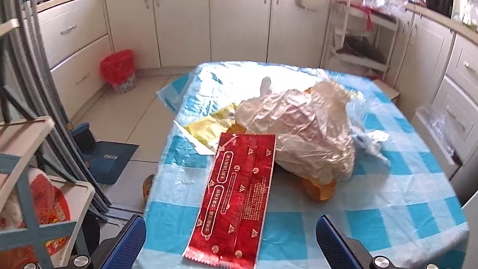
A hand reaching in from which edge of the photo is less likely to knock the red-lined bin at pixel column 117, row 71, right or left? Return JSON.
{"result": "right"}
Where should a robot be, left or right of the red-lined bin at pixel column 117, row 71, to pull it away from the side edge of the picture it's nearest? Return JSON.
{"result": "right"}
